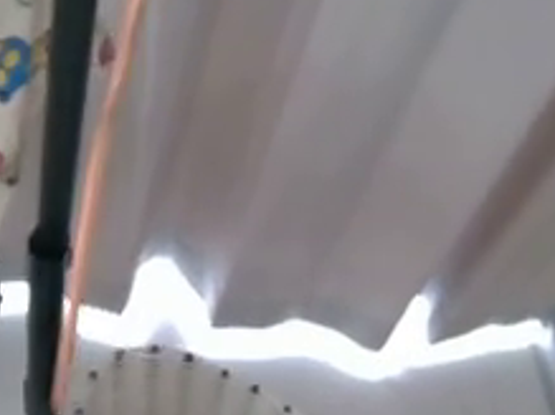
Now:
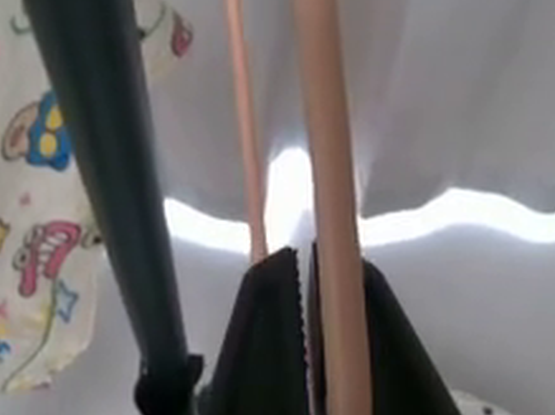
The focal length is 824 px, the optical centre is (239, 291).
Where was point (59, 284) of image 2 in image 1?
out of view
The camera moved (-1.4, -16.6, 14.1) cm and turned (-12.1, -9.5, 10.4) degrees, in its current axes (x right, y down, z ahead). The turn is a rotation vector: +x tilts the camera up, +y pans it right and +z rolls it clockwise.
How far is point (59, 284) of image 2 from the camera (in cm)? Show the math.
Match in image 1: out of view, so can't triangulate
Depth ≈ 47.2 cm
